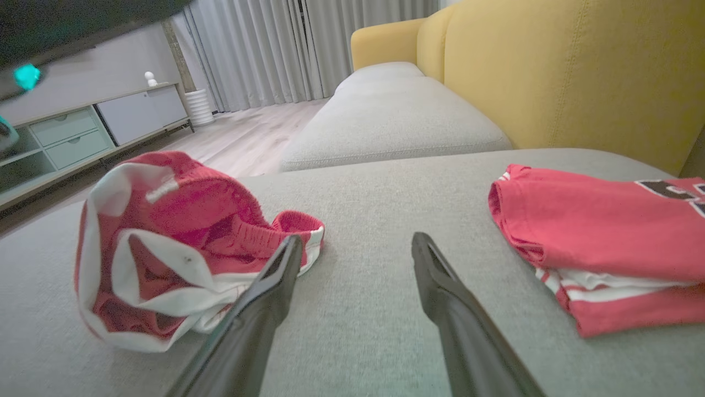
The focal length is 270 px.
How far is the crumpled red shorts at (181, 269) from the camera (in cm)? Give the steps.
Actual size ≈ 12.7 cm
Edge pixels: (141, 351), (228, 175)
Size in the image = √((228 - 141)² + (351 - 175)²) = 196 px
Depth = focal length × actual size / size in the image = 270 × 12.7 / 196 = 17.5 cm
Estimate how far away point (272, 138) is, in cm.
216.3
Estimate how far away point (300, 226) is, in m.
0.256
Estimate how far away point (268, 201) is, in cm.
35.0
